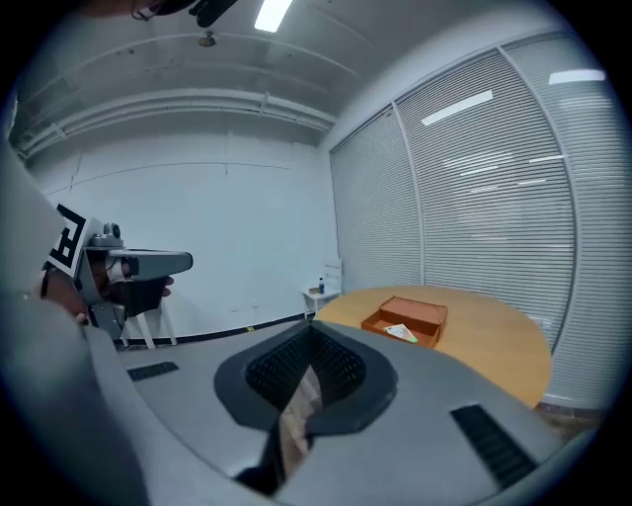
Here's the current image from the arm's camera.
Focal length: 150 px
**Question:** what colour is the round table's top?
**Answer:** light wood, yellowish tan

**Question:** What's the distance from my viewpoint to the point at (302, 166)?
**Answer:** The point at (302, 166) sits about 6.7ft away.

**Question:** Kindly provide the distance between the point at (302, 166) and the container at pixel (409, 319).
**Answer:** 7.4ft

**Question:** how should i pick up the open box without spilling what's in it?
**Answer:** keep it level and hold it by its sides

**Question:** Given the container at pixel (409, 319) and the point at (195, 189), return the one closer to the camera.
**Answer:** That's the container at pixel (409, 319).

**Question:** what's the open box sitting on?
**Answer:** the round wooden table

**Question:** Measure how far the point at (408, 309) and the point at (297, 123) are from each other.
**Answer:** roughly 7.8ft

